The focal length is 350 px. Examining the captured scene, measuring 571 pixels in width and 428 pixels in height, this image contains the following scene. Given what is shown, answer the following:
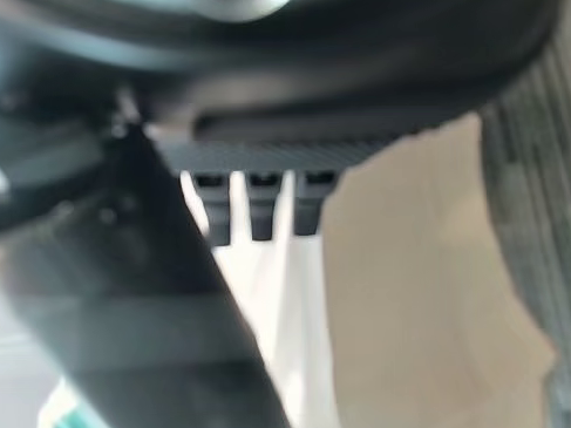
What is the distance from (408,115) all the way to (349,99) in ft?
0.036

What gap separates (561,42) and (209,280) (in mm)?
825

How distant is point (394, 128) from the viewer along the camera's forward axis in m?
0.069

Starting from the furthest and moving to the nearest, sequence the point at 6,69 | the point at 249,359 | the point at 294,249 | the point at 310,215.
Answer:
the point at 294,249, the point at 310,215, the point at 249,359, the point at 6,69

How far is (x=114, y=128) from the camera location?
62mm

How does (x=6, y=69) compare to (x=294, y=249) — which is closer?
(x=6, y=69)

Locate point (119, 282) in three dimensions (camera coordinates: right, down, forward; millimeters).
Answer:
(-29, 12, 59)

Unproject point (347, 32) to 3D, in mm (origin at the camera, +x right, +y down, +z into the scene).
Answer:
(9, -26, 56)

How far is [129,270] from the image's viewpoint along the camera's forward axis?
0.060m

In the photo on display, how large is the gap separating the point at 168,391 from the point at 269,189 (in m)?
0.082

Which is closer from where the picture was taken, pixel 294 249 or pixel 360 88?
pixel 360 88

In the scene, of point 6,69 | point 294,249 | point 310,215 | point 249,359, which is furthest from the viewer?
point 294,249

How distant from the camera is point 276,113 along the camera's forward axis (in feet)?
0.210

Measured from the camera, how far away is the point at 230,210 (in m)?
0.140

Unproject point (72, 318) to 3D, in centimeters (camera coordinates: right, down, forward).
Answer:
(-3.7, 1.8, 5.8)

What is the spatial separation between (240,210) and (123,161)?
18.3 cm

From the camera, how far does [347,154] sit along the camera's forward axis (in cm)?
7.9

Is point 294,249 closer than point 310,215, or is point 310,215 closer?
point 310,215

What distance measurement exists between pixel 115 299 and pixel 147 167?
24 mm

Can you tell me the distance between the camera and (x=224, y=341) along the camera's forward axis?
71 mm

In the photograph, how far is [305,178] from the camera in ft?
0.366

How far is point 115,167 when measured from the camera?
60 mm
